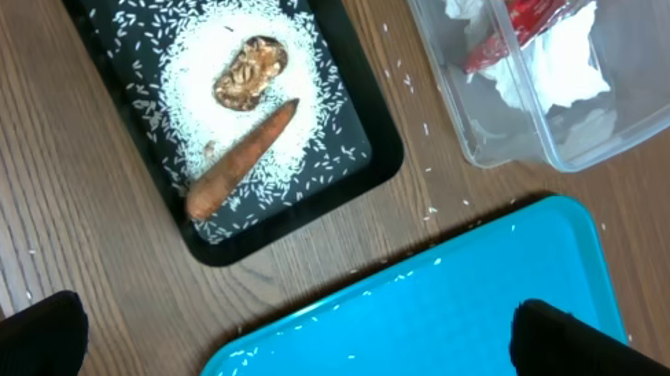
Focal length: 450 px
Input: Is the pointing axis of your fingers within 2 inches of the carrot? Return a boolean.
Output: False
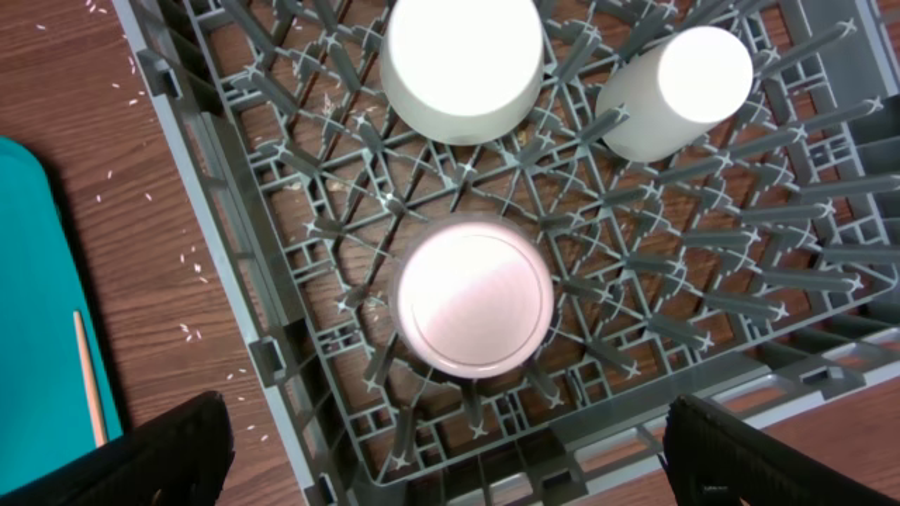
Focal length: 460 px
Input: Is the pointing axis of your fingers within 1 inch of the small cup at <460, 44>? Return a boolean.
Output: False
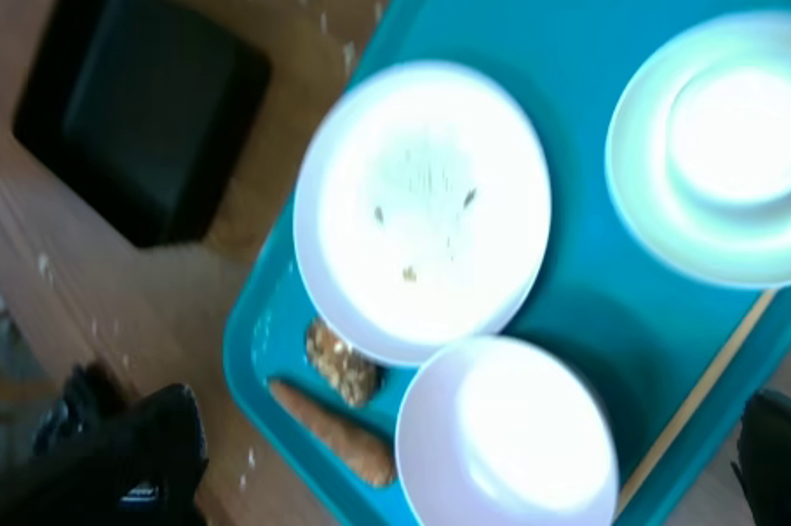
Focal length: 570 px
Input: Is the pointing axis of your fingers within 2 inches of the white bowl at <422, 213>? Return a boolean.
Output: False
